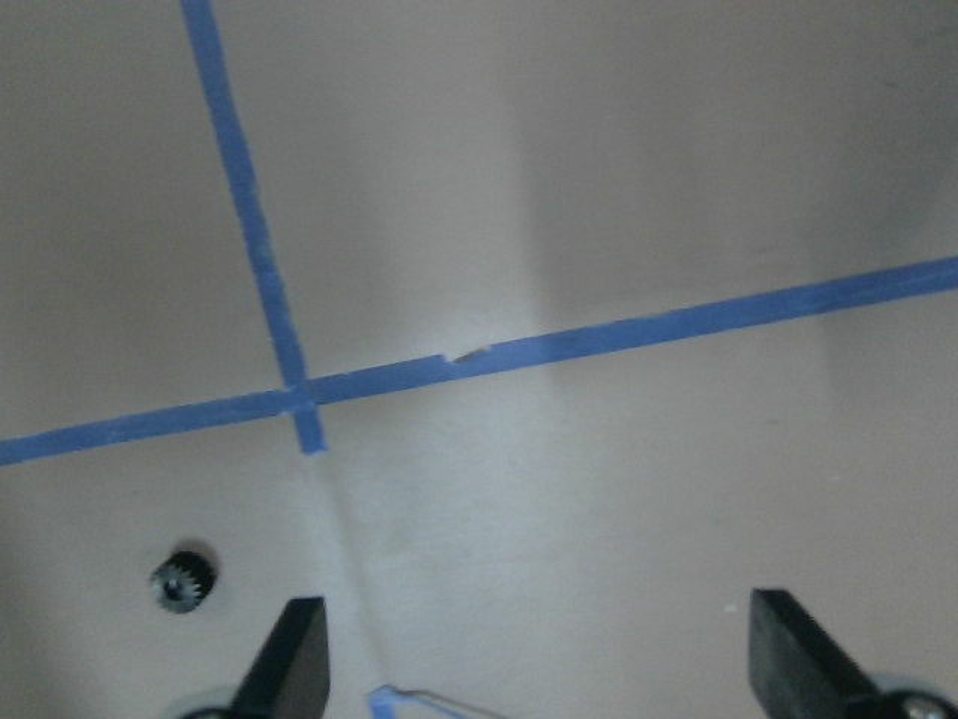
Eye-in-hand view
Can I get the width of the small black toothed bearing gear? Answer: Roughly 27 millimetres
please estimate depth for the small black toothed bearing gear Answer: Roughly 271 millimetres
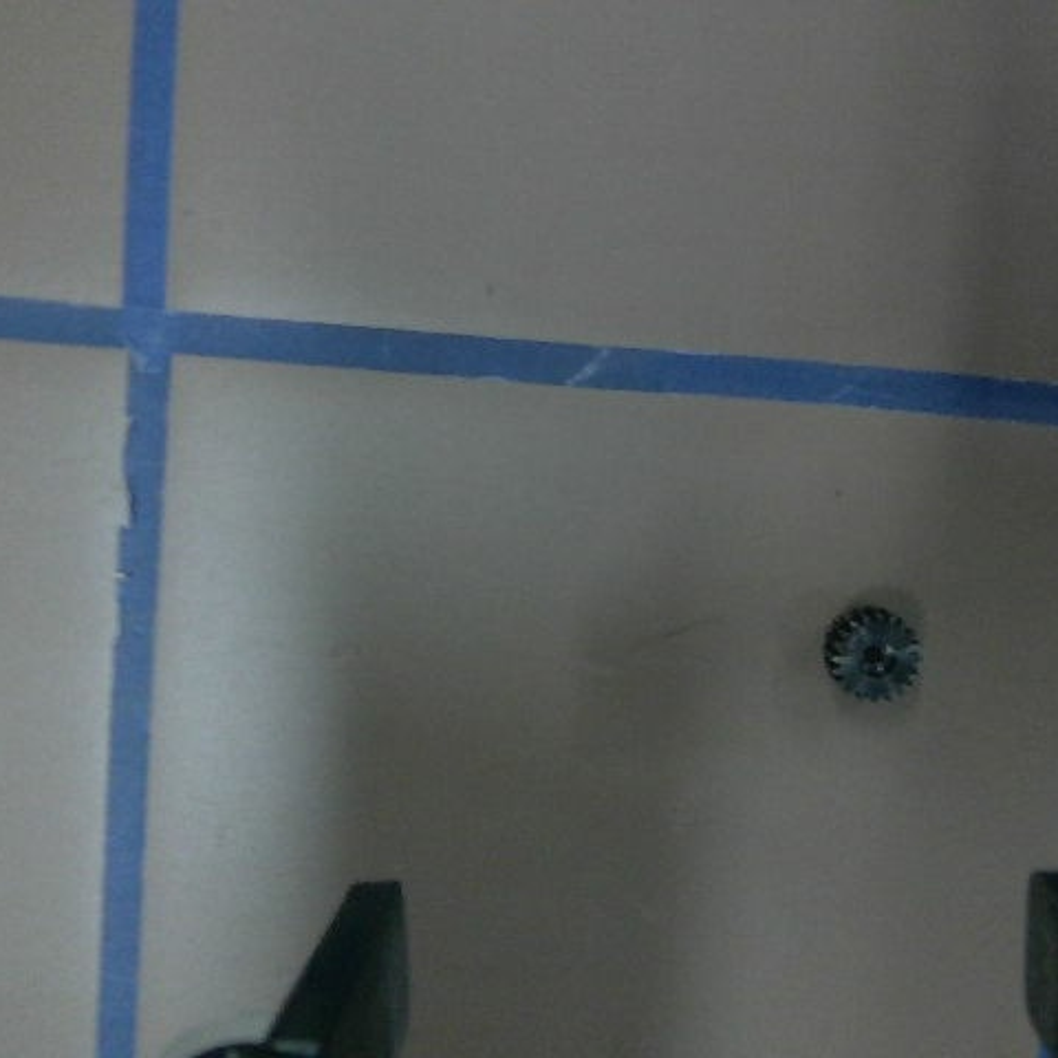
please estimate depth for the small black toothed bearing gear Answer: Roughly 247 millimetres
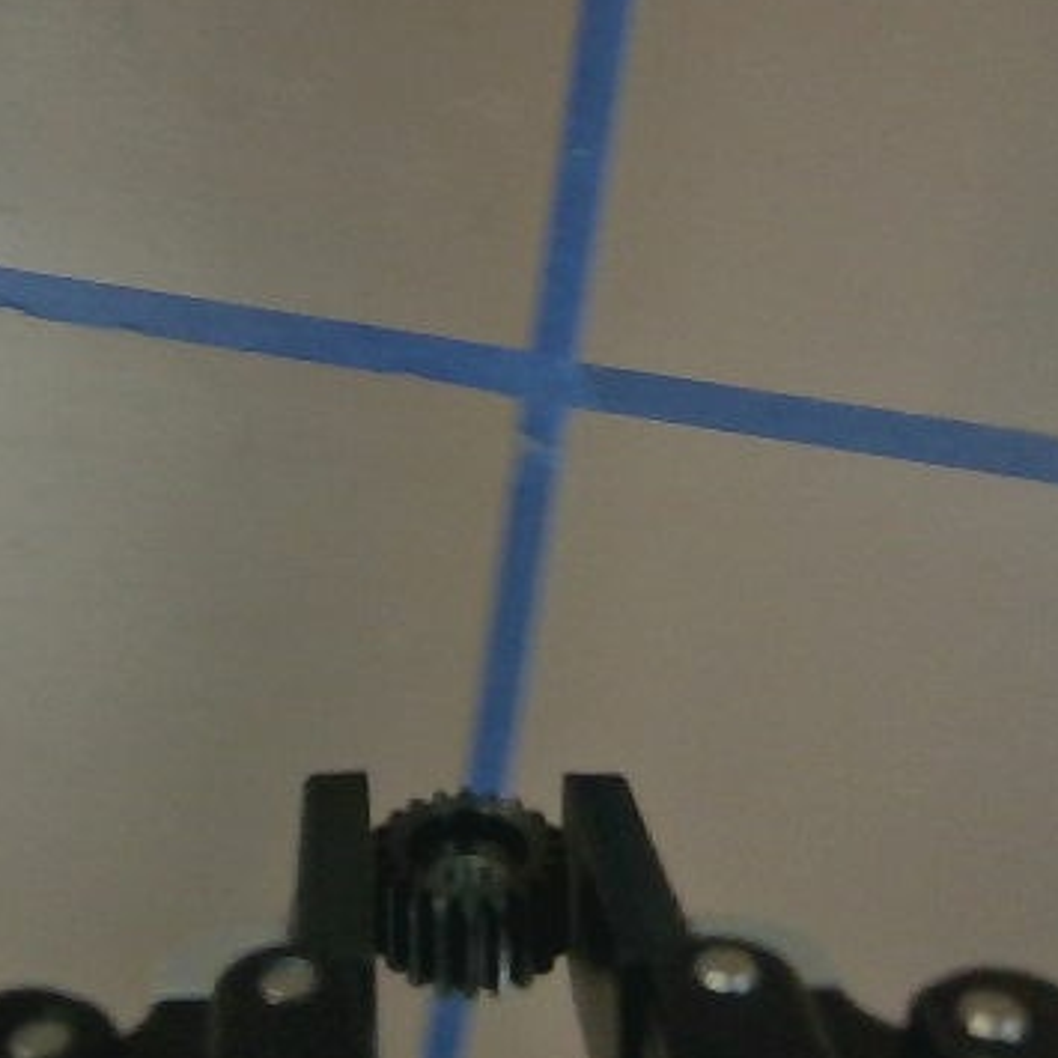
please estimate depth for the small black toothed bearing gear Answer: Roughly 129 millimetres
